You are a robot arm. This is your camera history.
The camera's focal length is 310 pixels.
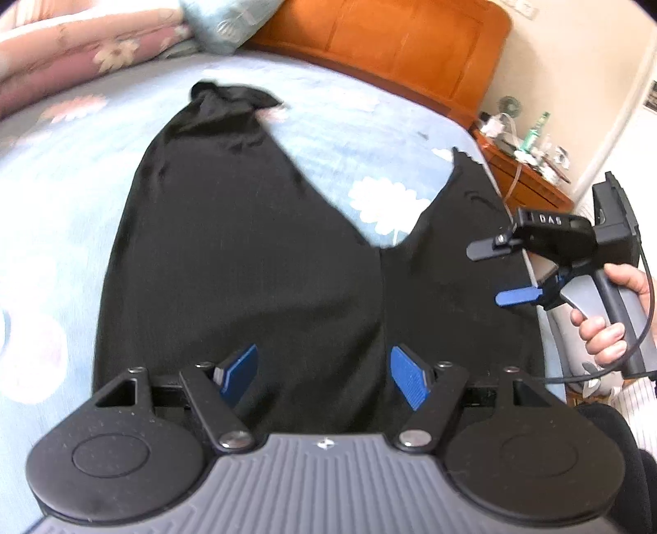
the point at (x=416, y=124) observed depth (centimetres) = 73.6
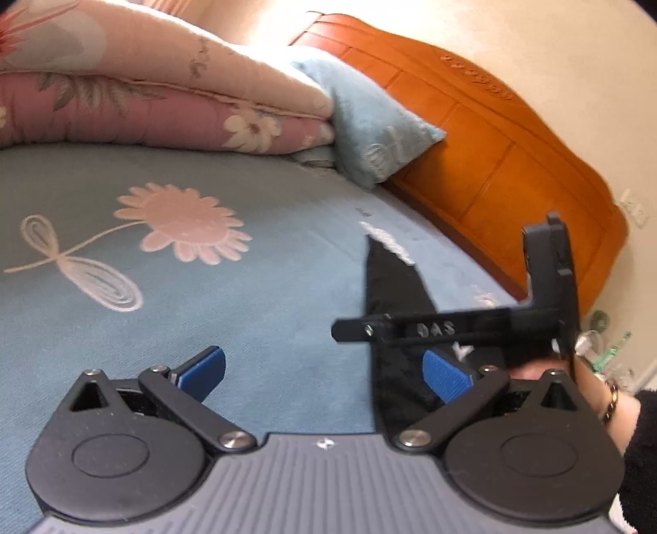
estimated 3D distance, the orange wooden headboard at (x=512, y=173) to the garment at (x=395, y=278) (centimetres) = 78.3
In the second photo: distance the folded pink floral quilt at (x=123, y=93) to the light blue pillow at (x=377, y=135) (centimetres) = 69.0
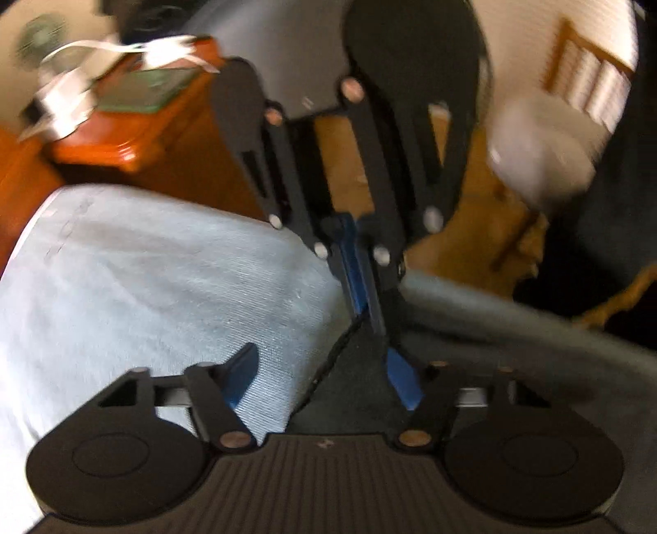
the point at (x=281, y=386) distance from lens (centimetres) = 16.6
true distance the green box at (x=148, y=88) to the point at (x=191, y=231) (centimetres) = 23.4
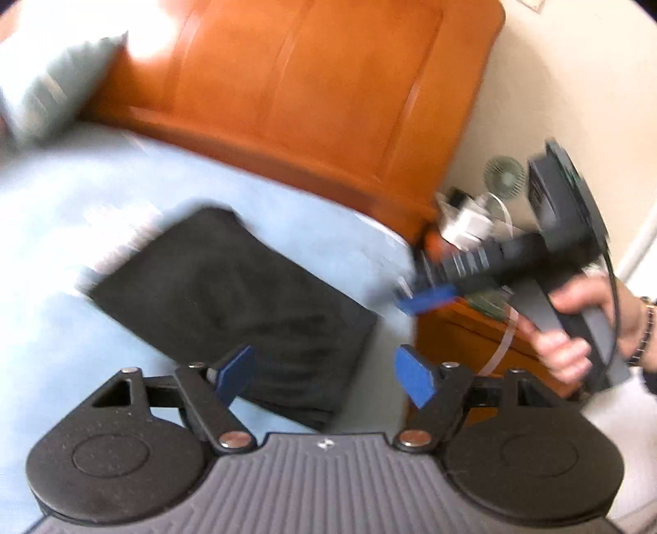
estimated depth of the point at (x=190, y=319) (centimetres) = 26.4
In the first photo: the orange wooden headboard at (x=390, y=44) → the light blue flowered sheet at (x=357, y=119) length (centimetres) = 59.4
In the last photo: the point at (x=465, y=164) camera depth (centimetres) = 61.8
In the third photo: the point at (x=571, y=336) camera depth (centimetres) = 15.8
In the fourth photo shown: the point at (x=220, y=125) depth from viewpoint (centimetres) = 49.3
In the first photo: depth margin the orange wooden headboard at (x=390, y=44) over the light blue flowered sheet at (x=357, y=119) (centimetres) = 26.7
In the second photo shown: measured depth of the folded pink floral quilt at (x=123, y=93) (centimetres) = 26.9
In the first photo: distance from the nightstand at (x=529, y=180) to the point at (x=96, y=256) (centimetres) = 119.7
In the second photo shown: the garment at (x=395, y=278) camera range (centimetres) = 44.8
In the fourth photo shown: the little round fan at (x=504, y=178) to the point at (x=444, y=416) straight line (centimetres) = 65.7
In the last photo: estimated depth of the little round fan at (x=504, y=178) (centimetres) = 56.2
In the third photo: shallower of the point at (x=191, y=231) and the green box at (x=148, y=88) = point at (x=191, y=231)
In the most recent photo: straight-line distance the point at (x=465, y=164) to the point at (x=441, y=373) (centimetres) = 65.6
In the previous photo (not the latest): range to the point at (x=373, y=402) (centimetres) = 15.9
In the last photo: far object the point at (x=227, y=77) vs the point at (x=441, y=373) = point at (x=227, y=77)
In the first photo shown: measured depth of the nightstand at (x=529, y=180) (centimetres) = 88.6
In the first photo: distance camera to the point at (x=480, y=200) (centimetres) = 50.2
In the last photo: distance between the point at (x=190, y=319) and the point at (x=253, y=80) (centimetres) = 41.6
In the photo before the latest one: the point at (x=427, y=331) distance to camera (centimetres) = 17.2
